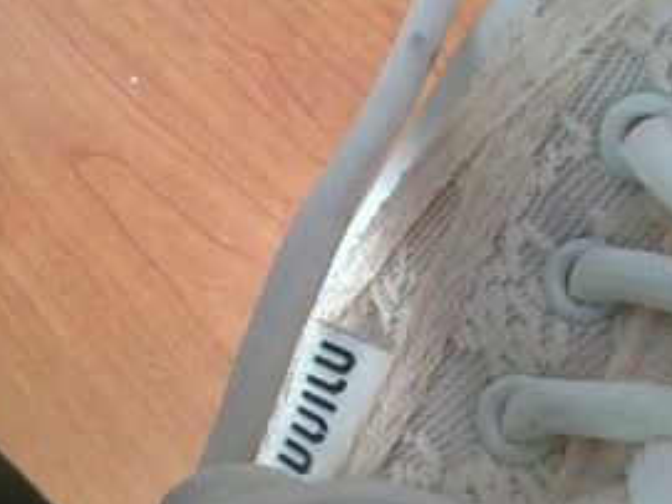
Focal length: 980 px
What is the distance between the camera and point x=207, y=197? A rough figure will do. 21 cm.
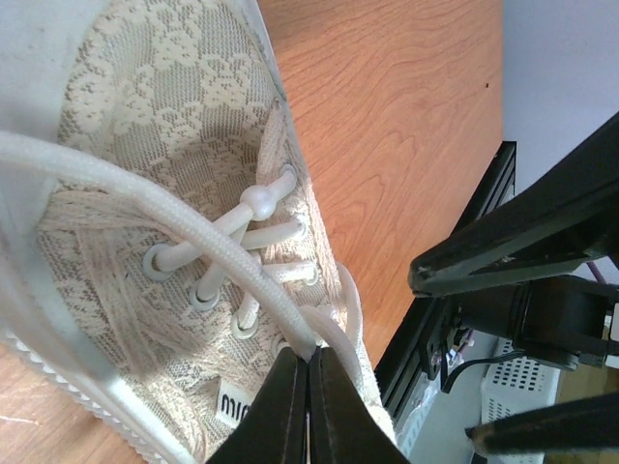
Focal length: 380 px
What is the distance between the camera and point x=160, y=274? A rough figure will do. 9 cm.
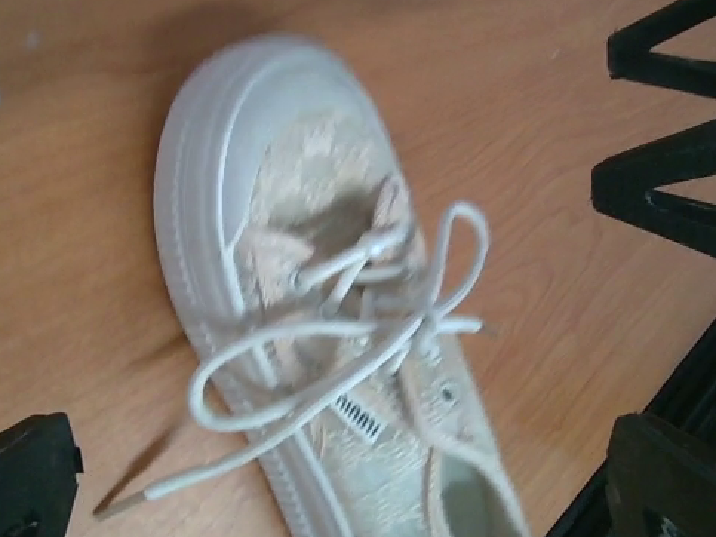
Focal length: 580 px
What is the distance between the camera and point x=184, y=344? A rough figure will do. 23 cm.
